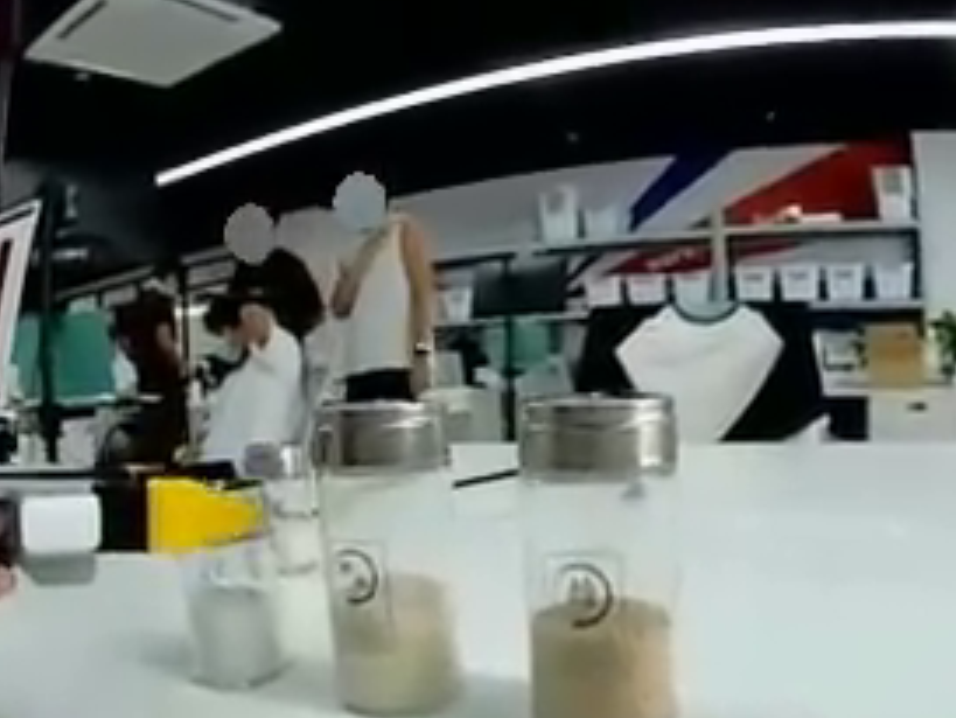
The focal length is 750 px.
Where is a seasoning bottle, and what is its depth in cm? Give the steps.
Location: (593, 450)
Endpoints: (527, 572), (677, 572)
Span in the image = 677 - 527 = 150 px
Actual span ~ 5.0 cm
Distance = focal length * actual span / span in the image = 750 * 5.0 / 150 = 25.0 cm
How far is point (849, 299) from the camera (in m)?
4.449
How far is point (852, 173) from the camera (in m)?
4.344
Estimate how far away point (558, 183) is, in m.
5.046
